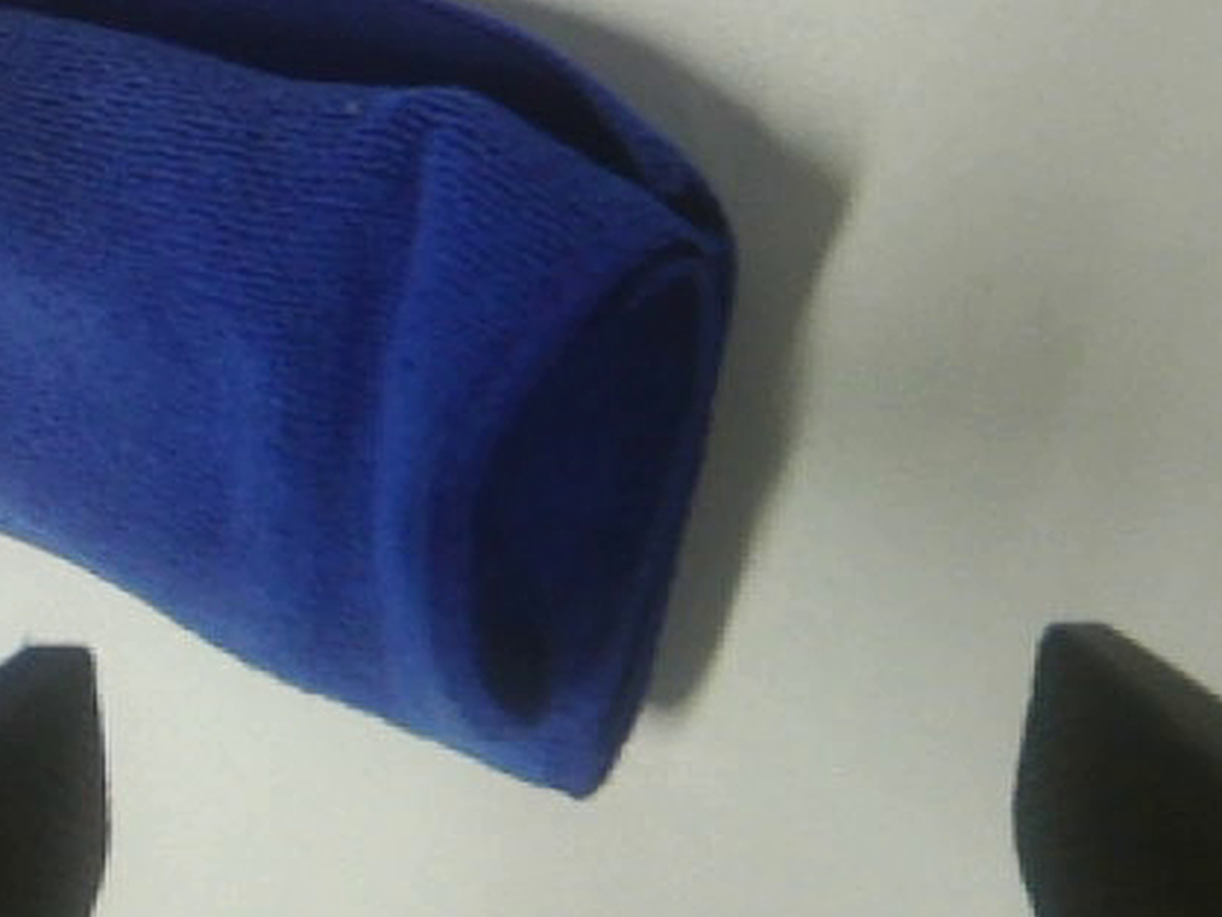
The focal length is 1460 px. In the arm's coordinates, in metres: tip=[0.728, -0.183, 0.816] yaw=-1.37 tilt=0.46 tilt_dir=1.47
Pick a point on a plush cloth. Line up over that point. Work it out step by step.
Plush cloth: pixel (183, 250)
Spot straight below the gripper: (769, 512)
Error right in the picture ≈ -0.058 m
Error up in the picture ≈ 0.032 m
Picture right, in the arm's axes = (cos(yaw), sin(yaw)) = (cos(-1.37), sin(-1.37)) = (0.199, -0.980)
Picture up, in the arm's axes = (-sin(yaw), cos(yaw)) = (0.980, 0.199)
Move = error right × picture right + error up × picture up = -0.058 × (0.199, -0.980) + 0.032 × (0.980, 0.199) = (0.020, 0.063) m
New position = tip + move = (0.728, -0.183) + (0.020, 0.063) = (0.748, -0.120) m
Distance to move = √(0.020² + 0.063²) = 0.066 m
Already lined up (within 0.02 m)? 0.066 ≥ 0.02, so no
